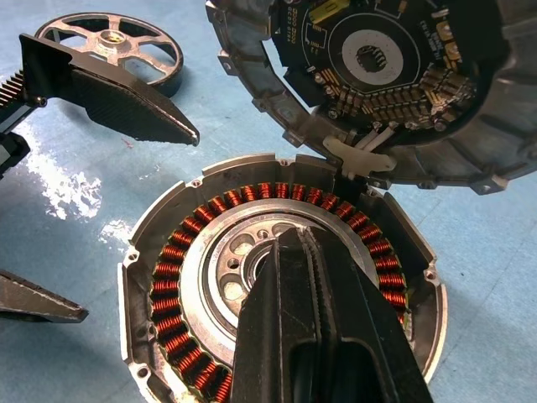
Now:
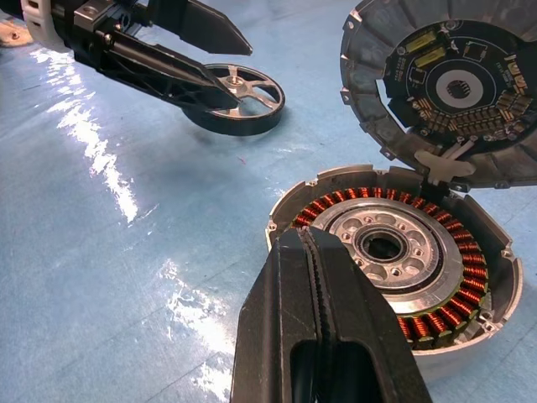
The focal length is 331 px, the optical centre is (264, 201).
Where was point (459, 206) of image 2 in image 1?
[378, 207]
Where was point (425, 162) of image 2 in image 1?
[337, 152]
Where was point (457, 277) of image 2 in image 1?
hidden
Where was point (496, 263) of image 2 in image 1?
[418, 283]
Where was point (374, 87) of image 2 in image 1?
[261, 52]
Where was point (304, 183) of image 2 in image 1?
[183, 184]
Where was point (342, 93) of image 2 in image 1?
[221, 59]
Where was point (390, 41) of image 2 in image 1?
out of view
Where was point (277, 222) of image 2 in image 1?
[142, 246]
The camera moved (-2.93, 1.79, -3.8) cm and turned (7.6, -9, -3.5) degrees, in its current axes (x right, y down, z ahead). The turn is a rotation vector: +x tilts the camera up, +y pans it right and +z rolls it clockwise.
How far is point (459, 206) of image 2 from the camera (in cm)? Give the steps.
In image 1: (378, 207)
Lens distortion: small
Without the rotation = (378, 207) rotated by (-7.6, 9, 3.5) degrees = (440, 263)
Disparity in y = 263 − 206 = 57 px
Pixels from centre = 263 − 201 = 62 px
Depth = (focal length × move down − pixels from centre × move ahead) / disparity = (331 × 1.79 − 62 × (-3.8)) / 57 = (592.49 − (-235.6)) / 57 = 828.09 / 57 = 14.5 cm
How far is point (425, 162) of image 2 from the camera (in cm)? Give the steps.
In image 1: (337, 152)
Lens distortion: small
Without the rotation = (337, 152) rotated by (-7.6, 9, 3.5) degrees = (395, 201)
Disparity in y = 201 − 162 = 39 px
Pixels from centre = 201 − 201 = 0 px
Depth = (focal length × move down − pixels from centre × move ahead) / disparity = (331 × 1.79 − 0 × (-3.8)) / 39 = (592.49 − 0) / 39 = 592.49 / 39 = 15.2 cm
